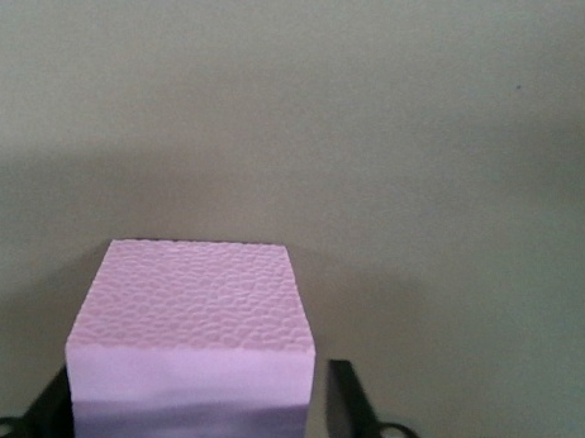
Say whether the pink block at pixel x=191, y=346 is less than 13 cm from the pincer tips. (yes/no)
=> Yes.
